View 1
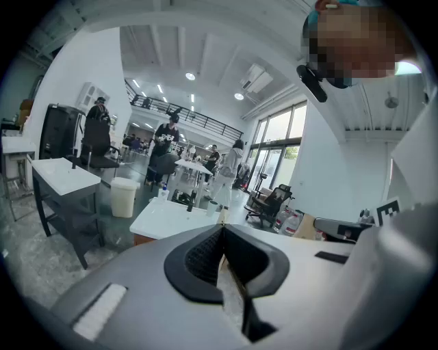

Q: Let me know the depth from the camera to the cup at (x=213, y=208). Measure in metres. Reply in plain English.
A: The cup at (x=213, y=208) is at a depth of 0.82 meters.
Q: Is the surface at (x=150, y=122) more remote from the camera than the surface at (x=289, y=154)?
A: yes
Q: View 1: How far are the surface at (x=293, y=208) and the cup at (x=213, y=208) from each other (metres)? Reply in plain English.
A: From the surface at (x=293, y=208) to the cup at (x=213, y=208) it is 2.57 meters.
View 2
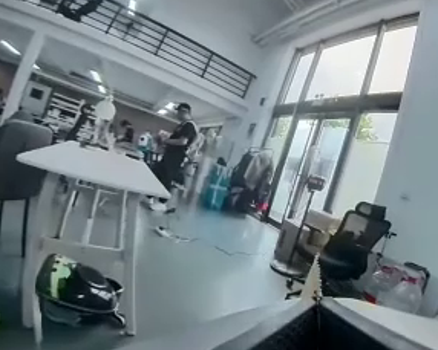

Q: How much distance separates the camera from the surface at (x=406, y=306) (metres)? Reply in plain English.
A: The surface at (x=406, y=306) is at a depth of 1.14 meters.
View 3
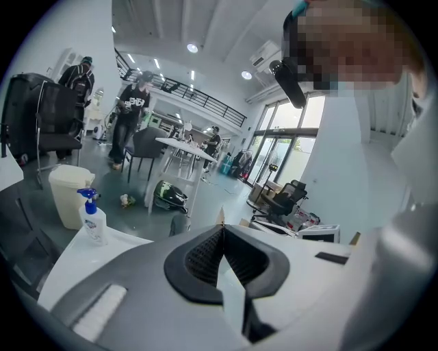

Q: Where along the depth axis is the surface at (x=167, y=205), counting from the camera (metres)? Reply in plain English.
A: The surface at (x=167, y=205) appears at a camera distance of 1.07 meters.
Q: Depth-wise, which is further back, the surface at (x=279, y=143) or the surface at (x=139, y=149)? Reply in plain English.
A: Of the surface at (x=279, y=143) and the surface at (x=139, y=149), the more remote from the camera is the surface at (x=279, y=143).
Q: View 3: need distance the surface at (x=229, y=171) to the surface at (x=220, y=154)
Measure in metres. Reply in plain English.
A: distance from the surface at (x=229, y=171) to the surface at (x=220, y=154) is roughly 1.82 meters
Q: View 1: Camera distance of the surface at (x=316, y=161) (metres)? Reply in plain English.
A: Along the camera's viewing axis, the surface at (x=316, y=161) is 2.03 meters out.
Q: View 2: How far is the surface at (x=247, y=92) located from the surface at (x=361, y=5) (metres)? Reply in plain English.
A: The vector from the surface at (x=247, y=92) to the surface at (x=361, y=5) has a length of 3.66 meters.
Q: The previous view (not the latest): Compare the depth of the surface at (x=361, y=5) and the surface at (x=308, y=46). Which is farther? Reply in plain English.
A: Of the surface at (x=361, y=5) and the surface at (x=308, y=46), the more distant from the viewpoint is the surface at (x=308, y=46).
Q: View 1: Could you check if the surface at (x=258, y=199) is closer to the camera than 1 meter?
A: no
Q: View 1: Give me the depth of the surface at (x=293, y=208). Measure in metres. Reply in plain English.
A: Relative to the camera, the surface at (x=293, y=208) sits at a depth of 2.34 meters.
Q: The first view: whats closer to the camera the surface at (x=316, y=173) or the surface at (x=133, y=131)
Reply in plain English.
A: Comparing the surface at (x=316, y=173) and the surface at (x=133, y=131), the smaller distance from the camera belongs to the surface at (x=316, y=173).
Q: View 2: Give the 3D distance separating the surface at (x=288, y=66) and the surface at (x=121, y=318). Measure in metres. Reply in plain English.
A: The surface at (x=288, y=66) and the surface at (x=121, y=318) sit about 5.78 meters from each other.
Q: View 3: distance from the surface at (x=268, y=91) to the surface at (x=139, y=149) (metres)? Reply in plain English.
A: Between the surface at (x=268, y=91) and the surface at (x=139, y=149), the distance is 5.65 meters.
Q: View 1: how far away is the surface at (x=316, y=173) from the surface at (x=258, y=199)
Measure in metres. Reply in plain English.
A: The distance from the surface at (x=258, y=199) to the surface at (x=316, y=173) is 1.63 meters.
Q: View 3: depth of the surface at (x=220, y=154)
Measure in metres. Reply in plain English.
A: The camera sees the surface at (x=220, y=154) at a depth of 6.29 meters.
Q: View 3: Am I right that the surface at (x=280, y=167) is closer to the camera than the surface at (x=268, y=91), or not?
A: yes
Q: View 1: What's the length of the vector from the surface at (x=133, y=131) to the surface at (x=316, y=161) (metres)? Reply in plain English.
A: Measured point to point, the surface at (x=133, y=131) and the surface at (x=316, y=161) are 8.94 meters apart.
